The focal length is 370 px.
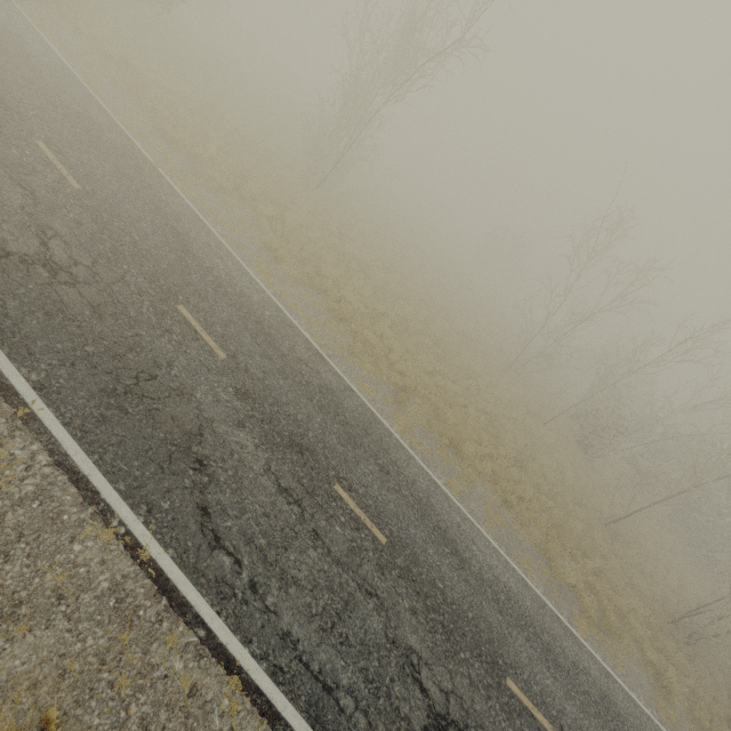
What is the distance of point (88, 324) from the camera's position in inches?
285

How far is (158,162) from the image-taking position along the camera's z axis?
12680 mm

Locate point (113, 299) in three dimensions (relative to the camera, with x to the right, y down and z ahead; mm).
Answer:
(-5472, -1427, 7941)

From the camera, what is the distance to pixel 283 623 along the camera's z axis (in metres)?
6.15

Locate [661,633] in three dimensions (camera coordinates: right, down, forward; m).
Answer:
(11.71, 10.59, 14.45)

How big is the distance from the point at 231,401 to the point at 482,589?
8159mm

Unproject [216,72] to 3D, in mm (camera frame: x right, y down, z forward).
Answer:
(-10132, -19914, 24844)

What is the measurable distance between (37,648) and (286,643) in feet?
10.8

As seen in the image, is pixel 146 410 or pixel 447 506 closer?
pixel 146 410

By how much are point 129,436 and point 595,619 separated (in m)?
15.2

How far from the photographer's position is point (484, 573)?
10234 millimetres

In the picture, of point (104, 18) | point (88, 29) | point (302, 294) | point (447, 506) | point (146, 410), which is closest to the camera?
point (146, 410)

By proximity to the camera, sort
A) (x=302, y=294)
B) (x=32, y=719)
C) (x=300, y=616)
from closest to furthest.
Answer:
(x=32, y=719) → (x=300, y=616) → (x=302, y=294)

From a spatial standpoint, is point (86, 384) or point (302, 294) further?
point (302, 294)

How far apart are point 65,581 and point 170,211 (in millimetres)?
10300

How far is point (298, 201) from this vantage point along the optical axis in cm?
1994

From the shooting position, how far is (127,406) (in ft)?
22.1

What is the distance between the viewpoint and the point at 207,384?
812 centimetres

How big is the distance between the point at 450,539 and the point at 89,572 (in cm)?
828

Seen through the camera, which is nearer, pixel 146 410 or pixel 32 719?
pixel 32 719

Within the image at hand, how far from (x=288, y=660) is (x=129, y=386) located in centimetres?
554
